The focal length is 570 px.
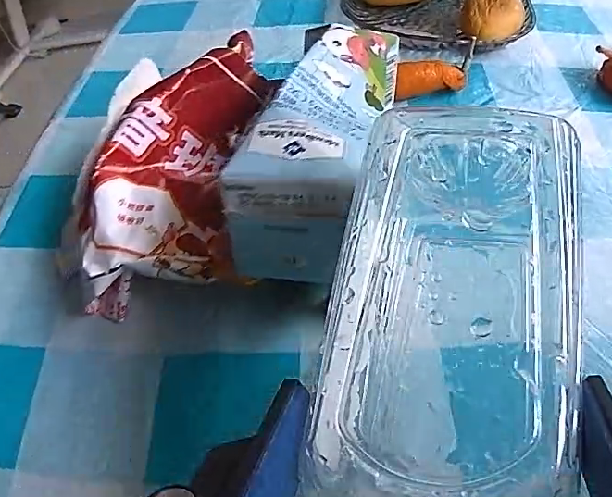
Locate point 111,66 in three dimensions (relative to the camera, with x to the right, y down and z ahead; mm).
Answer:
(-145, -128, 382)

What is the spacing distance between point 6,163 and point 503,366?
1.188 meters

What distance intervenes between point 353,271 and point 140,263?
0.361 ft

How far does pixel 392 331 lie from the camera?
11.2 cm

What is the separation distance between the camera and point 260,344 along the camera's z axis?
21.9 cm

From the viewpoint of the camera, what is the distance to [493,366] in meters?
0.104

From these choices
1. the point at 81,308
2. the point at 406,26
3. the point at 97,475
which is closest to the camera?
the point at 97,475

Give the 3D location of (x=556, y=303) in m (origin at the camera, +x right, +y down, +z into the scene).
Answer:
(0.051, 0.011, 0.108)

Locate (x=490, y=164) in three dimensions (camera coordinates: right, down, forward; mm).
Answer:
(42, -20, 126)

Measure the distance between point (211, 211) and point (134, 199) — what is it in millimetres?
32

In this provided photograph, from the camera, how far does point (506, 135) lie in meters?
0.130

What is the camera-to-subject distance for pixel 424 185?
0.126 meters

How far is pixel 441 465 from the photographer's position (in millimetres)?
98

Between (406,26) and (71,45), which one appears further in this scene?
(71,45)

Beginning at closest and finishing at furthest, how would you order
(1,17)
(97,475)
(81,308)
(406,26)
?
1. (97,475)
2. (81,308)
3. (406,26)
4. (1,17)

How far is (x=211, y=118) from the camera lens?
0.249 meters

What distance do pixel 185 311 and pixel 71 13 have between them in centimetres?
159.0

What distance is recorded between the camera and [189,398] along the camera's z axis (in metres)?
0.204

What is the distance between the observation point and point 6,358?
0.220 m

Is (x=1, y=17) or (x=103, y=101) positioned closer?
(x=103, y=101)

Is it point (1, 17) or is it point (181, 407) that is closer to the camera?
point (181, 407)

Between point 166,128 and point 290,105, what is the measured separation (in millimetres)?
75

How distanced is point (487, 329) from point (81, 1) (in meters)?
1.700
